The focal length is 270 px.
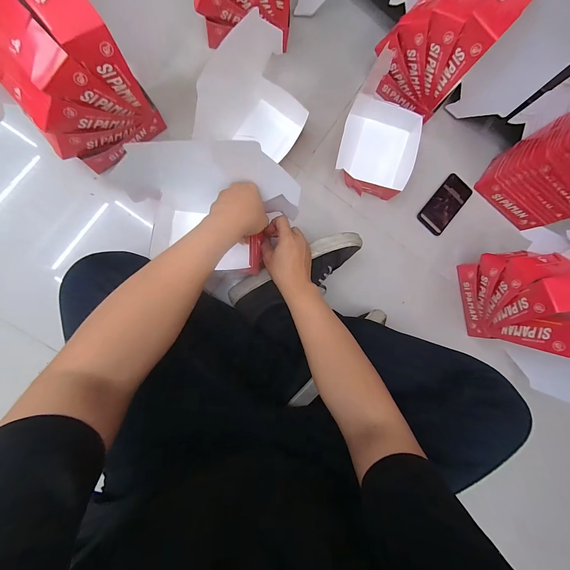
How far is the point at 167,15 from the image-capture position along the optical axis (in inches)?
19.44

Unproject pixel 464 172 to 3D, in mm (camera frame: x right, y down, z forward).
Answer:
(458, -287, 677)

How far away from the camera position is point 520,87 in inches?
21.25

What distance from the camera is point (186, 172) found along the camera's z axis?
0.487m

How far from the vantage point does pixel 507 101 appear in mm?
568

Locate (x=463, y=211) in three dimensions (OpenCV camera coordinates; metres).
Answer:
(0.432, -0.178, 0.640)

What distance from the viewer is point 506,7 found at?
435 mm

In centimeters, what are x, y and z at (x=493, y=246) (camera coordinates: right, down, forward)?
(49.4, -9.1, 62.7)

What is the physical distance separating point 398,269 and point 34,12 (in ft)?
2.395

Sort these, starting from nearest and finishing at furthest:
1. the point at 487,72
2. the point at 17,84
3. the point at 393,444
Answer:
1. the point at 393,444
2. the point at 17,84
3. the point at 487,72

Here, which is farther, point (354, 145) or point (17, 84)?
point (354, 145)

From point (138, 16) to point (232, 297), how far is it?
51.8cm

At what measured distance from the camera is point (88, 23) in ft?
1.096

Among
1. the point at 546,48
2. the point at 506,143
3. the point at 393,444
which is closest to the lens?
the point at 393,444

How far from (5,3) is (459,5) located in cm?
67.2

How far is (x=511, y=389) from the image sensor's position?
1.315 feet

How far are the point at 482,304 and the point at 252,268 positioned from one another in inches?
19.81

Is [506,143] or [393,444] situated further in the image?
[506,143]

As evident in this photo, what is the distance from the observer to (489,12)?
0.438m

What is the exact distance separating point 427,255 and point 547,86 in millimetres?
391

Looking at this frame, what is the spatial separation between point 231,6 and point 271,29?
106mm

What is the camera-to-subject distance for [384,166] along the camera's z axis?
0.633 metres

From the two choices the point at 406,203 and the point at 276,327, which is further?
the point at 406,203
